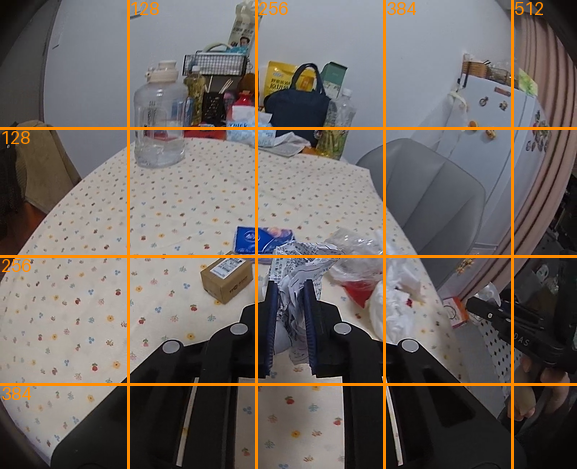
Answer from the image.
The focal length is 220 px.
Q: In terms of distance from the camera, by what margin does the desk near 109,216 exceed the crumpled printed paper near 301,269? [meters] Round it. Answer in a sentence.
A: Seen from the camera, the desk near 109,216 lies further off than the crumpled printed paper near 301,269 by about 0.13 m.
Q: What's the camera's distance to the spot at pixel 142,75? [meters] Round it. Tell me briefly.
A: The spot at pixel 142,75 sits 0.71 m from the camera.
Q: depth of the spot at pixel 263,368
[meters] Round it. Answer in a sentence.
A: In this image, the depth of the spot at pixel 263,368 is roughly 0.06 m.
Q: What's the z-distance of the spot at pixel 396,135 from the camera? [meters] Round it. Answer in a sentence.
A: The distance between the lens and the spot at pixel 396,135 is 1.06 m.
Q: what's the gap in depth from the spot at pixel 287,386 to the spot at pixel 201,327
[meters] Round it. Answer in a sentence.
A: The extra depth of the spot at pixel 201,327 over the spot at pixel 287,386 is 0.03 m.
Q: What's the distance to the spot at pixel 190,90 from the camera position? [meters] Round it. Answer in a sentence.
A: The distance from the camera to the spot at pixel 190,90 is 0.62 m.
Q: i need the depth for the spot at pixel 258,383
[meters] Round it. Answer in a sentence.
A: Seen from the camera, the spot at pixel 258,383 lies at a depth of 0.15 m.
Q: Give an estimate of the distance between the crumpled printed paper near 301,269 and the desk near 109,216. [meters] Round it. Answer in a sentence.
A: Measured in 3D, the distance from the crumpled printed paper near 301,269 to the desk near 109,216 is 0.31 m.
